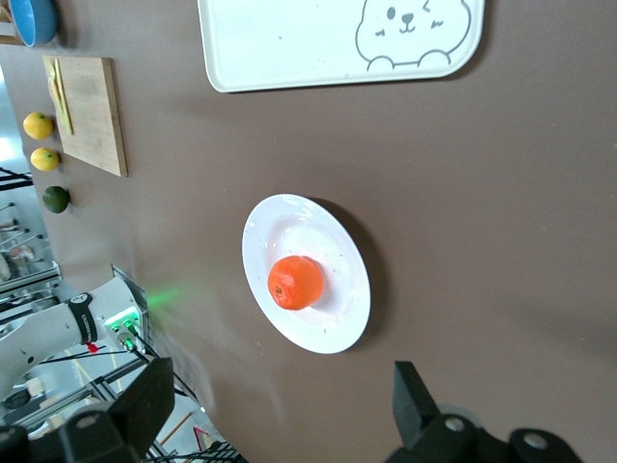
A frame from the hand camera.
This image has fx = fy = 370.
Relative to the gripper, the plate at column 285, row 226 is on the left.
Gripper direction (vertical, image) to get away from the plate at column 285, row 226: down.
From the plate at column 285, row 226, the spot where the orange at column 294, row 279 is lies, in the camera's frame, 1.4 centimetres to the right, 6.8 centimetres down and 4.4 centimetres back.
